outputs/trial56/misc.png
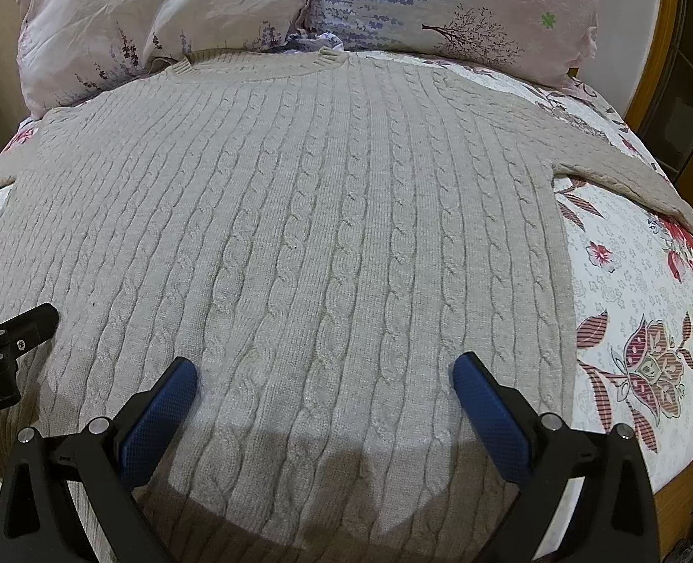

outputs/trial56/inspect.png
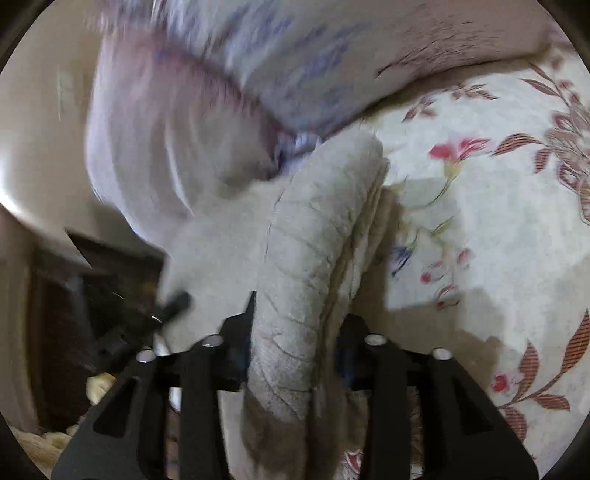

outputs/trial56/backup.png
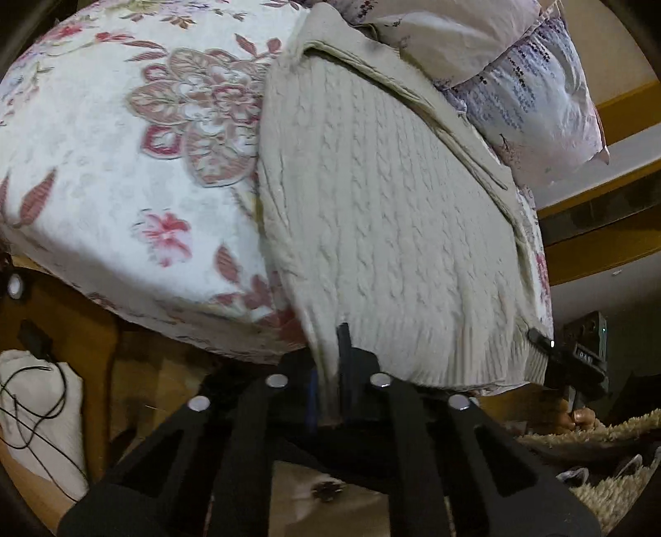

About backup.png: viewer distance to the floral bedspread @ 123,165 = 3 in
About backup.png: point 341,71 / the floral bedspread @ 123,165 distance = 8 in
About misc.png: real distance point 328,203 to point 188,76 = 11 in
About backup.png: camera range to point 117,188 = 3 in
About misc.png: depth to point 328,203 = 6 in
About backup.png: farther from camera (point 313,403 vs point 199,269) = point 199,269
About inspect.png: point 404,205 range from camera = 6 in
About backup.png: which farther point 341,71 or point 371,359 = point 341,71
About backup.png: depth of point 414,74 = 11 in
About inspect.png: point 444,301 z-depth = 4 in
